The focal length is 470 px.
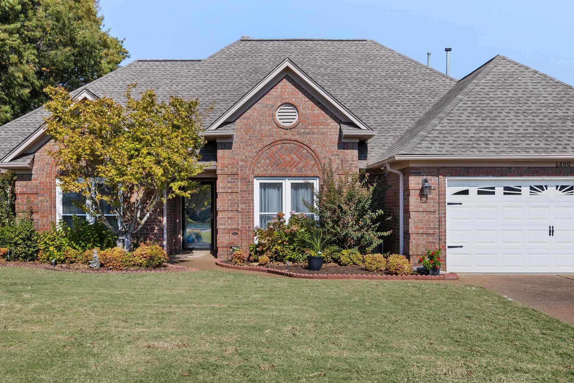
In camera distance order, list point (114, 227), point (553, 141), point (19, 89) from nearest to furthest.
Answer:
point (553, 141), point (114, 227), point (19, 89)

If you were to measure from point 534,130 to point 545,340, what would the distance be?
854 centimetres

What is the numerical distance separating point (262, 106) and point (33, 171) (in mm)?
7823

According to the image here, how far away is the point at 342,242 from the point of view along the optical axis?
14.0 meters

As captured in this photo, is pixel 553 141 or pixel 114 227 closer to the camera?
pixel 553 141

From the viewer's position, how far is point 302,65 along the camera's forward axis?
20495 mm

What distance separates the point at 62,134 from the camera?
530 inches

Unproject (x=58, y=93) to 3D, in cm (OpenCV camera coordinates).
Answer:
(-658, -284, 1374)

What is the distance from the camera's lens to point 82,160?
13.6 metres

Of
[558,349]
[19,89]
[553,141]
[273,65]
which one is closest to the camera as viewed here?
[558,349]

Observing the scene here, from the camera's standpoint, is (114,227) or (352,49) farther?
(352,49)

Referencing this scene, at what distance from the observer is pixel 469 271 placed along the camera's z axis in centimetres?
1306

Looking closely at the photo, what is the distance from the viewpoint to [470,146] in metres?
12.9

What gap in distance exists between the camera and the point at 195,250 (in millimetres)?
19622

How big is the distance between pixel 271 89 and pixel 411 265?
7.08 meters

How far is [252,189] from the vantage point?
1522cm

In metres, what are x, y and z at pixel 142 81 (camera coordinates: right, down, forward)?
(-5.96, -4.55, 19.60)

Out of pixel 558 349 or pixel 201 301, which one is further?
pixel 201 301

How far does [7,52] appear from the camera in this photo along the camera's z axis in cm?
2382

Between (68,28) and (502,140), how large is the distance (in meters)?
23.7

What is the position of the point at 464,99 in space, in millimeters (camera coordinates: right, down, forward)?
(5723, -2950, 14827)

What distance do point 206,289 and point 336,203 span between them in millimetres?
4845

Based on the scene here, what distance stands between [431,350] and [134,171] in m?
9.44
